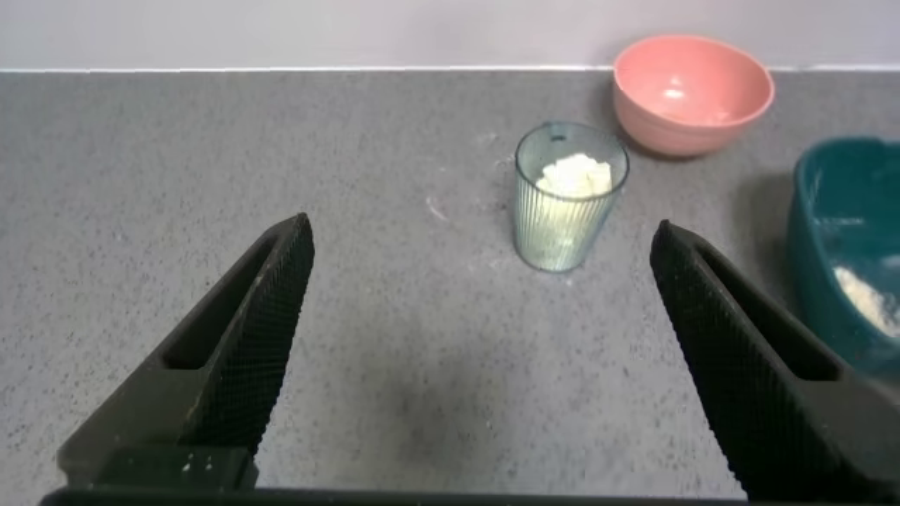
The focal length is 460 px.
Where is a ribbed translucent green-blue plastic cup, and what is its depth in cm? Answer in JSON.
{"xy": [560, 219], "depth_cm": 33.8}
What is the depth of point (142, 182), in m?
0.516
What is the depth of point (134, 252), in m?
0.456
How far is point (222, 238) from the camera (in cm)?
45.9
